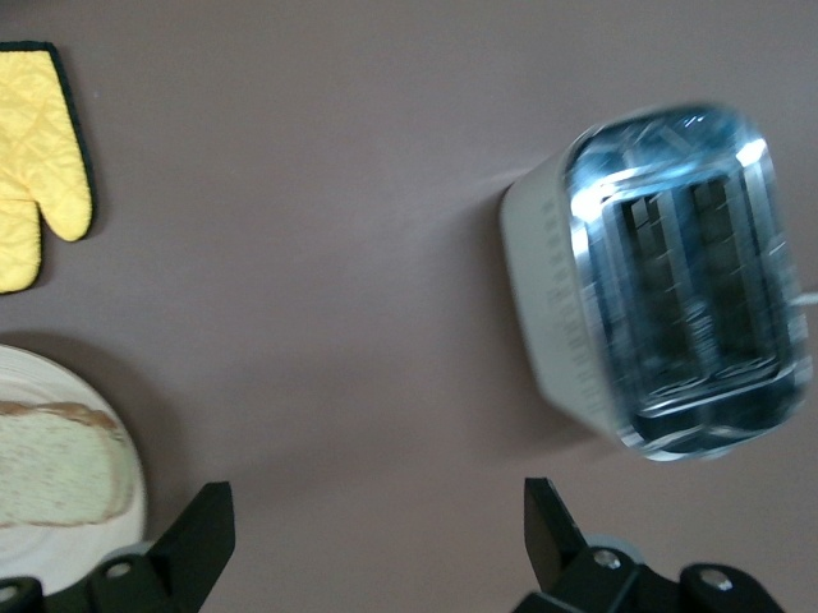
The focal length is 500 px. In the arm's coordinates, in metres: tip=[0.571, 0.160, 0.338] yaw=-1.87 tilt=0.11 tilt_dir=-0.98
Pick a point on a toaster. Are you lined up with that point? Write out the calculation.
Toaster: pixel (662, 322)
Spot straight below the gripper: (374, 357)
Error right in the picture: about 0.205 m
Error up in the picture: about 0.041 m
Picture right, in the arm's axes = (cos(yaw), sin(yaw)) = (cos(-1.87), sin(-1.87)) = (-0.295, -0.956)
Picture up, in the arm's axes = (-sin(yaw), cos(yaw)) = (0.956, -0.295)
Move = error right * picture right + error up * picture up = 0.205 * (-0.295, -0.956) + 0.041 * (0.956, -0.295) = (-0.021, -0.208) m
New position = tip + move = (0.571, 0.160) + (-0.021, -0.208) = (0.550, -0.048) m
Length of the move = sqrt((-0.021)^2 + (-0.208)^2) = 0.209 m
Lined up (within 0.02 m)? 0.209 >= 0.02, so no
